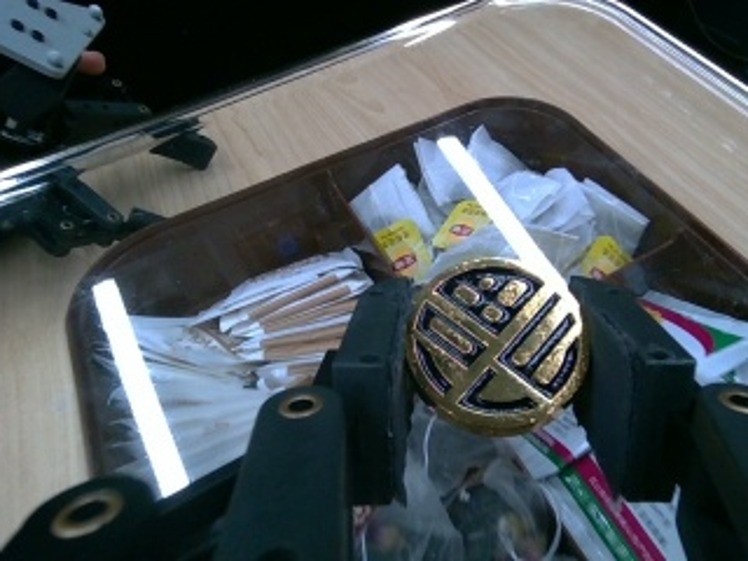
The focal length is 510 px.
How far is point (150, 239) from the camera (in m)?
0.234
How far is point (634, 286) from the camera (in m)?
0.240
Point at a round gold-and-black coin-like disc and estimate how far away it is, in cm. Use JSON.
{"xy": [496, 349], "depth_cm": 8.8}
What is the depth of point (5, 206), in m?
0.249
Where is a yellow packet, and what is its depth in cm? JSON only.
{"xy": [400, 239], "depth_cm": 25.4}
